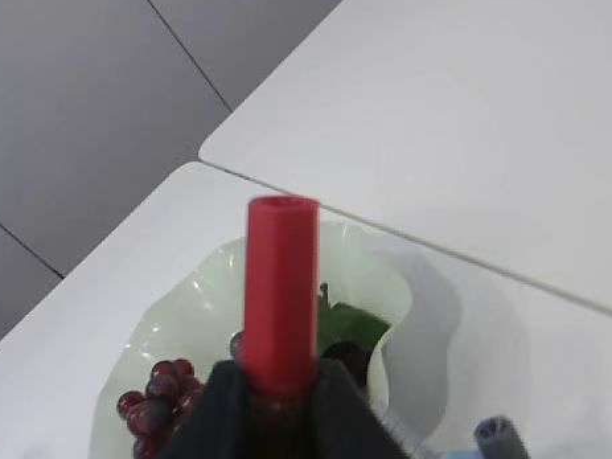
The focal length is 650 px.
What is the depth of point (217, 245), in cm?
60.6
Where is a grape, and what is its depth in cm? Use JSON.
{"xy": [150, 417], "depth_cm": 35.7}
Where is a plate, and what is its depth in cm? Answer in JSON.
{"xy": [191, 324], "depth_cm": 48.0}
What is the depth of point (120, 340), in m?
0.588
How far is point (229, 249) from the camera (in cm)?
48.2
